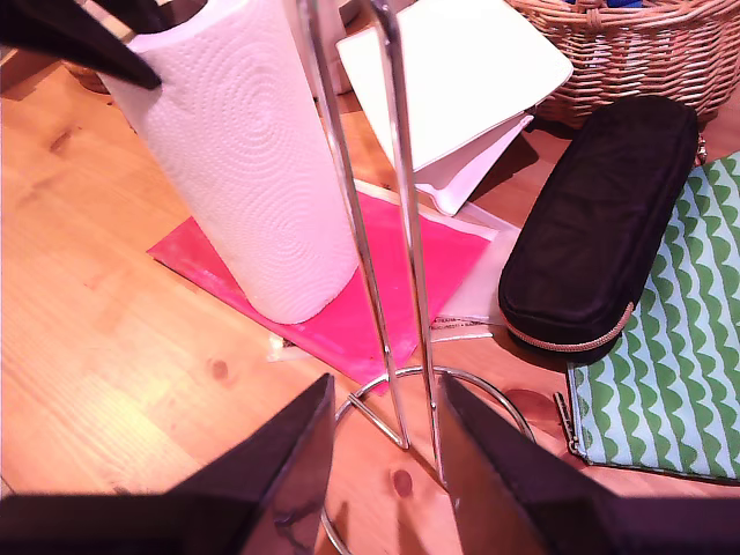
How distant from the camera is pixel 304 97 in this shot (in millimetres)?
298

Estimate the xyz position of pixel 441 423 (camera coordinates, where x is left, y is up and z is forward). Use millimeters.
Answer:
(-15, -34, 122)

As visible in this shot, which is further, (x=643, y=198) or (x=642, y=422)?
(x=643, y=198)

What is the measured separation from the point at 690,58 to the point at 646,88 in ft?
0.115

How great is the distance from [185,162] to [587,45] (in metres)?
0.320

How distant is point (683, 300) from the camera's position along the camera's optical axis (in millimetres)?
344

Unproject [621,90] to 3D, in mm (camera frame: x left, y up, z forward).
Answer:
(-197, 154, 426)

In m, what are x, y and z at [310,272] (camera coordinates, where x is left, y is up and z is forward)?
(0.047, 0.006, 0.365)

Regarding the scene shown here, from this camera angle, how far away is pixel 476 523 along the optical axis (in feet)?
0.320

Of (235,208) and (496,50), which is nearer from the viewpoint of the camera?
(235,208)

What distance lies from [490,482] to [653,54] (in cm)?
41.9

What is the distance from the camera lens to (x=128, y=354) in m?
0.405

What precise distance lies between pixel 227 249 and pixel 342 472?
0.159 meters

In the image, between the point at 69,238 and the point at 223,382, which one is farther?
the point at 69,238

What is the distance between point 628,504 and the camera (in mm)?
56

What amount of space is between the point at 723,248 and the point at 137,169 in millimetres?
530

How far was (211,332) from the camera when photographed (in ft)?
1.341

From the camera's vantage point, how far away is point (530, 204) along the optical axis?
0.449 metres

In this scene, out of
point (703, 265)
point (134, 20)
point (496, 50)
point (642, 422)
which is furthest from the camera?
point (496, 50)

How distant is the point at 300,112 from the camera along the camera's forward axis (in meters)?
0.296

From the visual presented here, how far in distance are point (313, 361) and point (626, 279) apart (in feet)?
0.705

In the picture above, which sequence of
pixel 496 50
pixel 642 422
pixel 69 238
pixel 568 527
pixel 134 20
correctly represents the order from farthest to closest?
pixel 69 238, pixel 496 50, pixel 642 422, pixel 134 20, pixel 568 527

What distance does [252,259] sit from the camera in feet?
1.123
